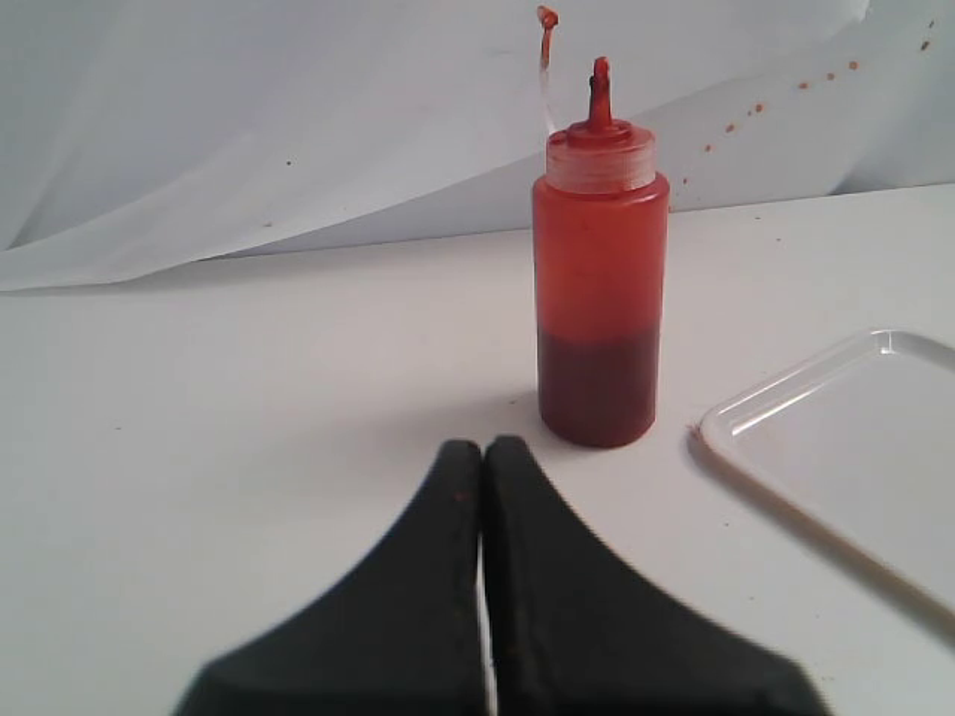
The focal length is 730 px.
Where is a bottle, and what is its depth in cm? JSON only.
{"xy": [602, 197], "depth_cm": 34.2}
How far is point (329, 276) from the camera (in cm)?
62.5
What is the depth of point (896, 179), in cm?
70.2
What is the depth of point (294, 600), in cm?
32.9
